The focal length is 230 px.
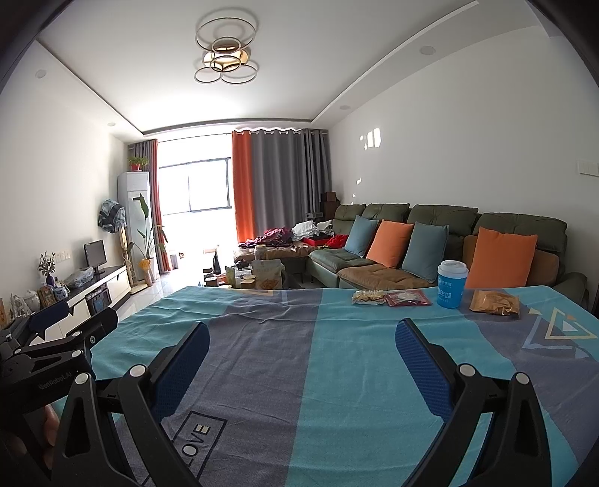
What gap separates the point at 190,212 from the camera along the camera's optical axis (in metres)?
3.68

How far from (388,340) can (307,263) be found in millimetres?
2251

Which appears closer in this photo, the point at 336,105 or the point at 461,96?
the point at 461,96

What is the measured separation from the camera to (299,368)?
0.24 m

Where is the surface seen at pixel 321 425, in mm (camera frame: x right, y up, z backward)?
(17, -142, -161)

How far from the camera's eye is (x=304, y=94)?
2.40 m

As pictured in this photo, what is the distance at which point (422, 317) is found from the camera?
1.061 ft

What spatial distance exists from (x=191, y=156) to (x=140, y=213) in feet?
4.59

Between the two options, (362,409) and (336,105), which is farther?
(336,105)

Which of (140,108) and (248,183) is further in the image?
(248,183)

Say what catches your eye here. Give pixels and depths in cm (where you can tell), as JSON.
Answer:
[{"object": "white lid", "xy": [453, 267], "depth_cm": 33.4}, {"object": "crumpled golden wrapper", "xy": [493, 302], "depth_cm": 31.3}, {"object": "red snack packet", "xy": [407, 299], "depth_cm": 38.4}, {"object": "clear snack packet", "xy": [368, 298]}, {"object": "green sofa", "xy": [449, 240], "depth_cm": 131.9}]

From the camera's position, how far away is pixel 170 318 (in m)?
0.35

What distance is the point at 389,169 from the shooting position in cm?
232.6

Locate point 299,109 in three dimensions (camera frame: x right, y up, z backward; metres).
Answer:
(-0.039, 2.233, -2.900)

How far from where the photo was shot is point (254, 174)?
355.4 centimetres

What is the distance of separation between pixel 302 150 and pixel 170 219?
2625mm

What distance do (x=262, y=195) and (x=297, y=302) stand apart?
3490 mm

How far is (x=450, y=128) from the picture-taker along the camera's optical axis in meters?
1.38
